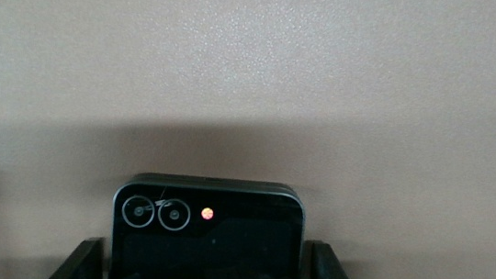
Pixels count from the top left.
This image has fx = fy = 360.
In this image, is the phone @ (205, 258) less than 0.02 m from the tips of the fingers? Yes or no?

No

